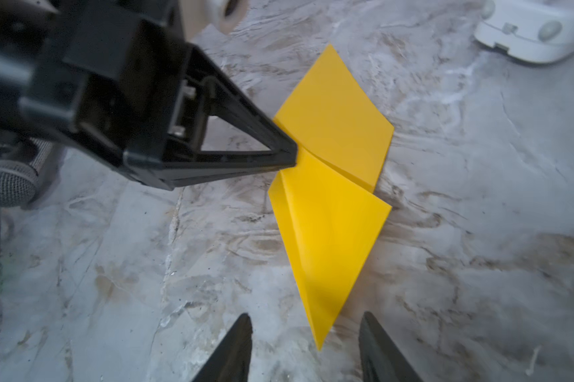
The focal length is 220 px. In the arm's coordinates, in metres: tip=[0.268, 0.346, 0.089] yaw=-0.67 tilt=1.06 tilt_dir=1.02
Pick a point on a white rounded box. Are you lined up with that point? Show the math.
White rounded box: at (543, 31)
Spot straight below the gripper: (318, 332)
Gap right in the picture ≈ 0.213 m
Gap up in the picture ≈ 0.215 m
Picture right, in the arm's axes = (cos(yaw), sin(yaw)) = (cos(-0.67), sin(-0.67)) = (0.784, -0.621)
Picture up, in the arm's axes = (-sin(yaw), cos(yaw)) = (0.621, 0.784)
Move = gap right × picture right + gap up × picture up = 0.213 × (0.784, -0.621) + 0.215 × (0.621, 0.784) = (0.301, 0.036) m
Target = tip + move = (0.268, 0.346) + (0.301, 0.036) = (0.569, 0.382) m
Length of the move = √(0.301² + 0.036²) = 0.303 m
Lined up (within 0.02 m)? 0.303 ≥ 0.02, so no
